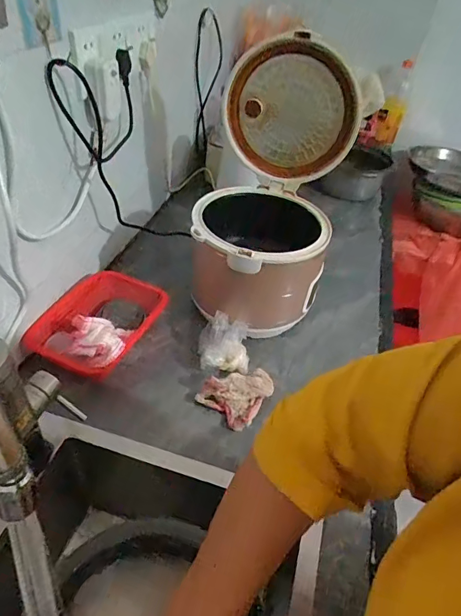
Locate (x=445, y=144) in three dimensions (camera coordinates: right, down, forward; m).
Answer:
(0.657, -0.501, 1.281)

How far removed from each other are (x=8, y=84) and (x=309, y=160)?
18.67 inches

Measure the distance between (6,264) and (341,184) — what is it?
83.3 centimetres

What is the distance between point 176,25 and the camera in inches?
36.96

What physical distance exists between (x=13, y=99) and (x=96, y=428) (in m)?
0.419

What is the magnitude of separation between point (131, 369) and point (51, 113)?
0.373 meters

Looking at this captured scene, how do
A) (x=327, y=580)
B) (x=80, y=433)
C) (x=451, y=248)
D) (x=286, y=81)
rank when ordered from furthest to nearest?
(x=451, y=248) > (x=286, y=81) > (x=80, y=433) > (x=327, y=580)

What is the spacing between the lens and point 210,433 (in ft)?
1.964

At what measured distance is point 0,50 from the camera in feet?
1.429

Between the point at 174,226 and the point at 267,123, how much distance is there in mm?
426

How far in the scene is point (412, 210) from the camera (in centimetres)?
118.4

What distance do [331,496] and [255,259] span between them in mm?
370

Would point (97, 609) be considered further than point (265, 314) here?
No

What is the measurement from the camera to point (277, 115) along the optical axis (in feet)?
2.209

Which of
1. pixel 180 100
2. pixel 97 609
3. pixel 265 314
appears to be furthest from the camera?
pixel 180 100

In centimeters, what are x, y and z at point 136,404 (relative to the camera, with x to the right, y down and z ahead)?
(-13.7, 14.1, 61.2)

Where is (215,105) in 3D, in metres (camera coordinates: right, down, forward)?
(-0.043, -0.565, 1.171)

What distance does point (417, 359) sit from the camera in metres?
0.310

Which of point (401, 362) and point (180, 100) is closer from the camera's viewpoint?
point (401, 362)

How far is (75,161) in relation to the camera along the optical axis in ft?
2.063

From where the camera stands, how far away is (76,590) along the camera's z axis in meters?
0.394

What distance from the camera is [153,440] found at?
576 millimetres

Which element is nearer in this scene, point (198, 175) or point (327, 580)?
point (327, 580)
